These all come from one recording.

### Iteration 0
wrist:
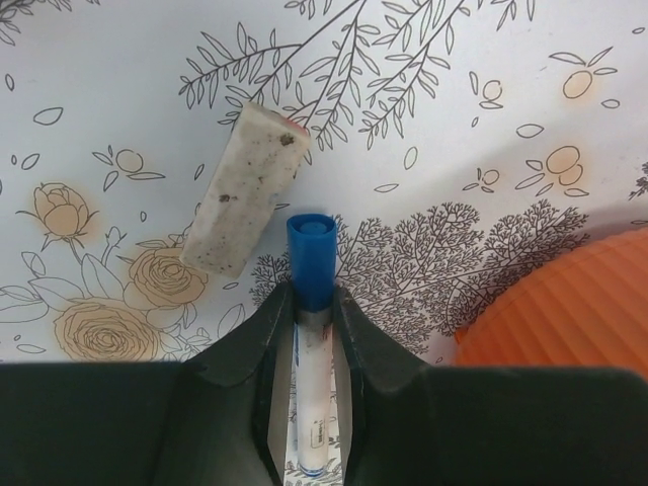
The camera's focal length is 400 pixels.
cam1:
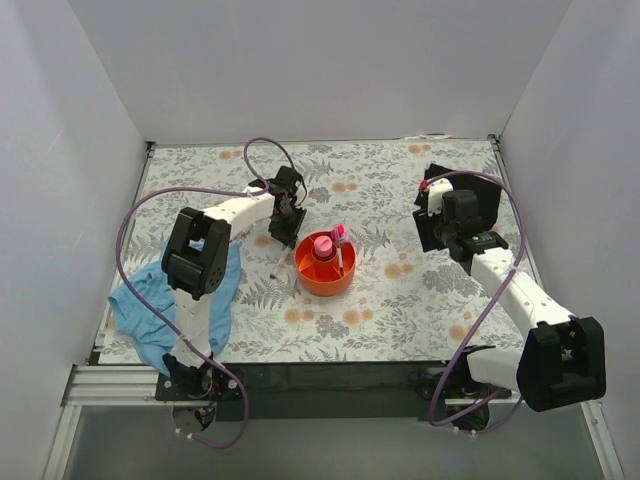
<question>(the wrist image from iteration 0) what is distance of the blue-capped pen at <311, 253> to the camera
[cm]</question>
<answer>12.6 cm</answer>
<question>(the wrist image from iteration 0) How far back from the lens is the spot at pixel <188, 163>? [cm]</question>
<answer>12.1 cm</answer>

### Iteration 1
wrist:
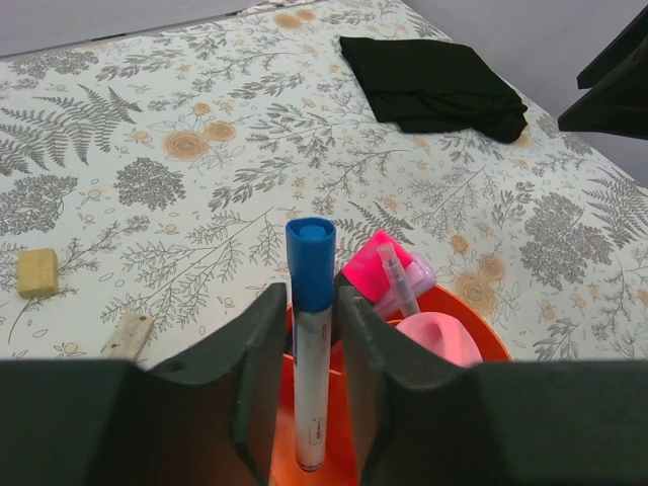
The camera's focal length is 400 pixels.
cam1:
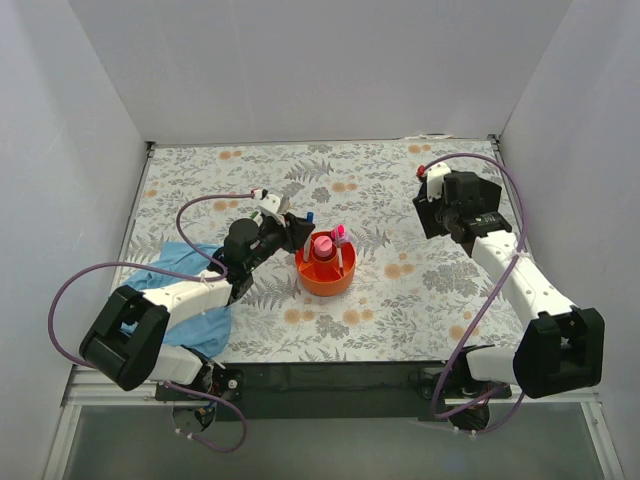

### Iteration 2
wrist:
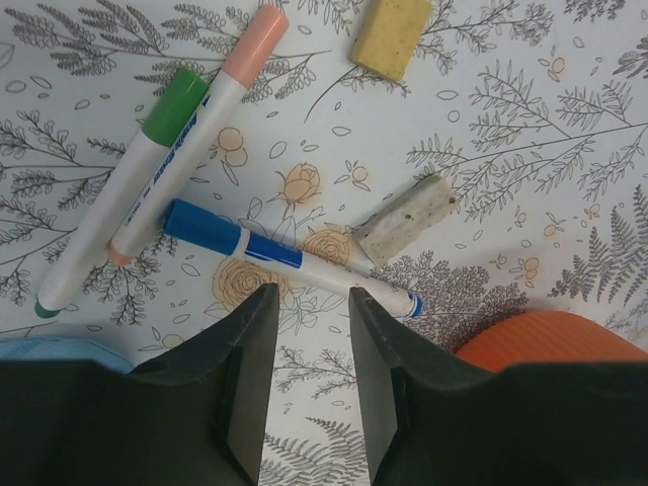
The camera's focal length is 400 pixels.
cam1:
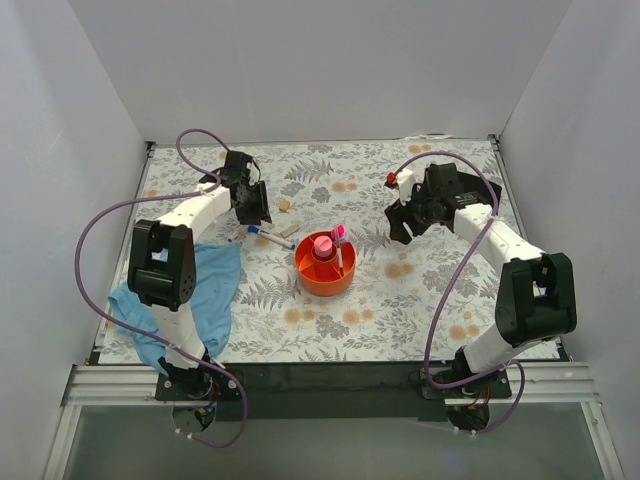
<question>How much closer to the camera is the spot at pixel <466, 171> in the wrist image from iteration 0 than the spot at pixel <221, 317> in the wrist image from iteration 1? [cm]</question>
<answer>17.2 cm</answer>
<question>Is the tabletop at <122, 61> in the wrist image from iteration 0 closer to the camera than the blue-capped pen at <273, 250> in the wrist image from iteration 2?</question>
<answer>yes</answer>
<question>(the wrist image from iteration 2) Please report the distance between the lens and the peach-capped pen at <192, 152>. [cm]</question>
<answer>16.1 cm</answer>
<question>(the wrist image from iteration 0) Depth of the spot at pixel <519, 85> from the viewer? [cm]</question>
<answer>11.7 cm</answer>
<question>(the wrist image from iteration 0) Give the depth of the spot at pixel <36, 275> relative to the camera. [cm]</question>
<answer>13.8 cm</answer>
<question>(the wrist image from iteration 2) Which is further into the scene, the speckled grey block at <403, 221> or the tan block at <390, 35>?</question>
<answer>the speckled grey block</answer>
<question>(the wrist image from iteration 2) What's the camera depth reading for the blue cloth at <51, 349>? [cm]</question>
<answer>17.4 cm</answer>
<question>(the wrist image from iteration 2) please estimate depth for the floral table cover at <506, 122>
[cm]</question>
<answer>20.6 cm</answer>
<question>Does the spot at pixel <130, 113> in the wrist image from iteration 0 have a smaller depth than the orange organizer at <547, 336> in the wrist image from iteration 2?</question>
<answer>yes</answer>
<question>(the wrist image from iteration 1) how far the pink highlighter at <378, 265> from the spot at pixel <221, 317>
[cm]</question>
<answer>14.4 cm</answer>
